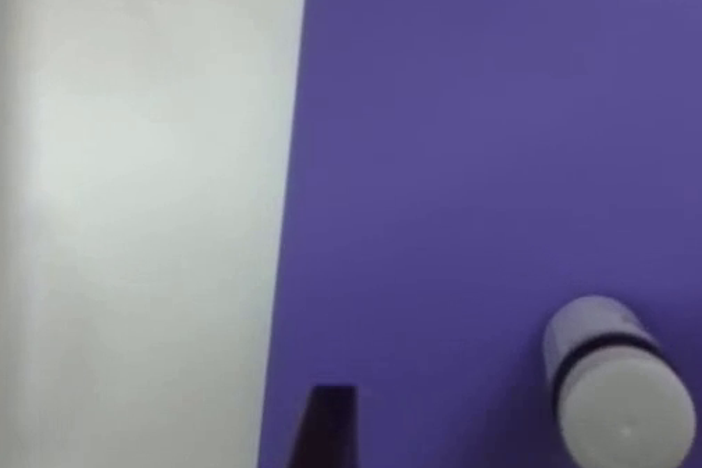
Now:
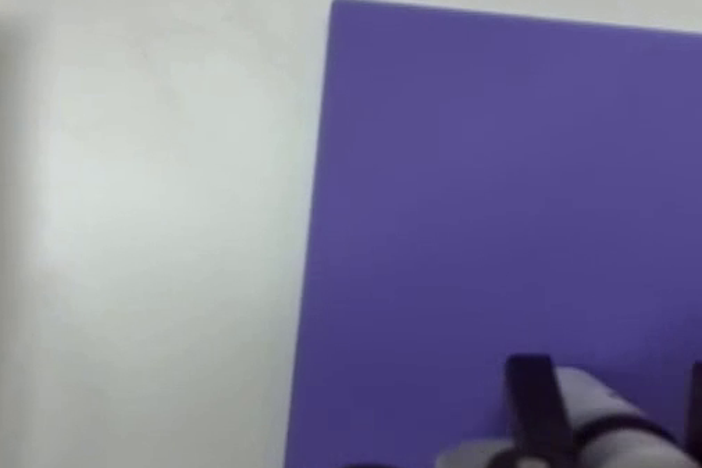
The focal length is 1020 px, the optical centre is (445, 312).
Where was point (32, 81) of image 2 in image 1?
[26, 23]
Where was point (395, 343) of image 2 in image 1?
[371, 279]
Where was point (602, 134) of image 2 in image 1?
[570, 80]
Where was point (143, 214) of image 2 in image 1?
[132, 153]
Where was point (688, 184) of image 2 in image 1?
[651, 129]
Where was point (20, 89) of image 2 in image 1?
[14, 30]
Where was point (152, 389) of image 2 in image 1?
[140, 320]
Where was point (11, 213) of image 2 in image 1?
[6, 150]
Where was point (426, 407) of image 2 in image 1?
[399, 340]
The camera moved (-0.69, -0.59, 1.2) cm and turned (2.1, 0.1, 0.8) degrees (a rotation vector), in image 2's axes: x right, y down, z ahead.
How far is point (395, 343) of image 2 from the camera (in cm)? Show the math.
Same point in image 1: (371, 279)
Lens distortion: small
Without the rotation = (371, 279) rotated by (-2.1, -0.1, -0.8) degrees = (369, 317)
Parallax in x = 369 - 395 = -26 px
Pixels from centre = 369 - 445 = -76 px
Depth = (focal length * move right - pixels from centre * move ahead) / parallax = (1020 * (-0.69) - (-76) * 1.2) / (-26) = (-703.8 - (-91.2)) / (-26) = -612.6 / (-26) = 23.6 cm
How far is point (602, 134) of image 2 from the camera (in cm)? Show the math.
Same point in image 1: (570, 80)
Lens distortion: small
Without the rotation = (570, 80) rotated by (-2.1, -0.1, -0.8) degrees = (564, 117)
Parallax in x = 564 - 602 = -38 px
Pixels from centre = 564 - 445 = 119 px
Depth = (focal length * move right - pixels from centre * move ahead) / parallax = (1020 * (-0.69) - 119 * 1.2) / (-38) = (-703.8 - 142.8) / (-38) = -846.6 / (-38) = 22.3 cm
